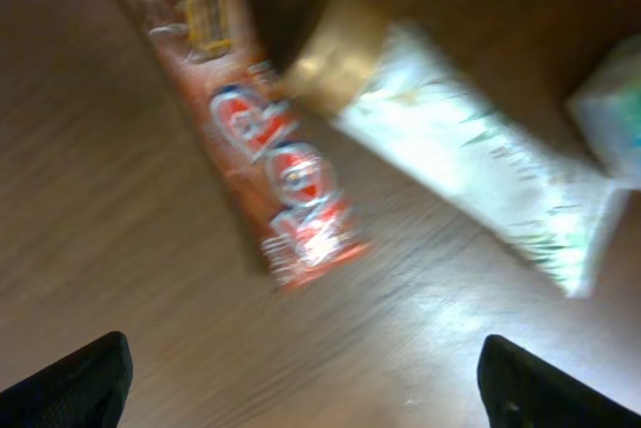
Vertical direction of the red snack bar from the teal pack in the frame: down
Looking at the gripper, you'd find the teal pack off to the right in this shot.
To reach the red snack bar, the teal pack would have to move horizontally in the image, toward the left.
